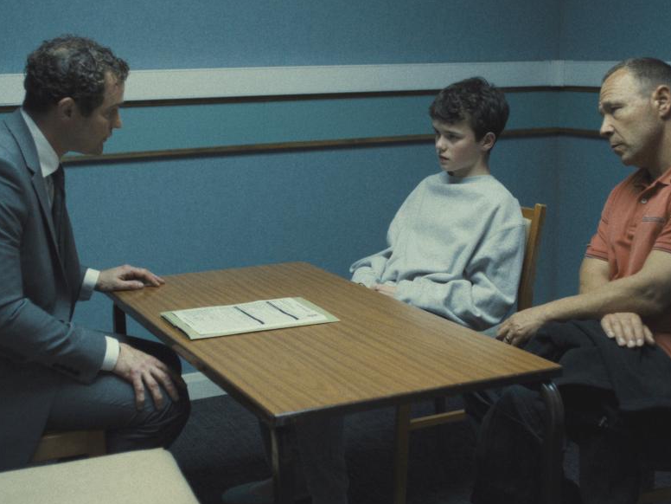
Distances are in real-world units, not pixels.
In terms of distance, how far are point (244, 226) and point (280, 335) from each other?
5.47 feet

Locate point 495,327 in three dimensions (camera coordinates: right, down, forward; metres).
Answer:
(0.44, 0.21, 2.62)

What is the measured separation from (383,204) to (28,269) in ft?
6.60

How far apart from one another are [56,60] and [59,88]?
0.06 meters

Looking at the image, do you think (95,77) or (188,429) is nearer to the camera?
(95,77)

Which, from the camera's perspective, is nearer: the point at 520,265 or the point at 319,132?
the point at 520,265

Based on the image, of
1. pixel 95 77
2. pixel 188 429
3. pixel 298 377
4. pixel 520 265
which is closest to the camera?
pixel 298 377

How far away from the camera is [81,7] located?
329 cm

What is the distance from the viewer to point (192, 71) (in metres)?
3.46

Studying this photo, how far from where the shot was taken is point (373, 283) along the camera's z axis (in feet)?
9.16

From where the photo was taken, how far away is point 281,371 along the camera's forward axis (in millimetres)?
1824

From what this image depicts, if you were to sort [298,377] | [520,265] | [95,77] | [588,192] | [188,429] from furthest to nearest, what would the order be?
[588,192] → [188,429] → [520,265] → [95,77] → [298,377]

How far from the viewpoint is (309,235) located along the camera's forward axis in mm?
3823

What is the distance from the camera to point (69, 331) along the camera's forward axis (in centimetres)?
211

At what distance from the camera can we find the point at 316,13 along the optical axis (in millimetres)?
3654

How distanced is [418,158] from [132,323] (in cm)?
134

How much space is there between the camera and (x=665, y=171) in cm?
235

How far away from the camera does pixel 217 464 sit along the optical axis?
313cm

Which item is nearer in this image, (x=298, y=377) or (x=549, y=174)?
(x=298, y=377)

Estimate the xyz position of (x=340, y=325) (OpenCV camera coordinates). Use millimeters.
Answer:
(11, 164, 2153)

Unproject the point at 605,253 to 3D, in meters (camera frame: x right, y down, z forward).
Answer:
(0.72, 0.00, 2.55)

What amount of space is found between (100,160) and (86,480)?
5.84 feet

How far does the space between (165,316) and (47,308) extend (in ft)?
0.89
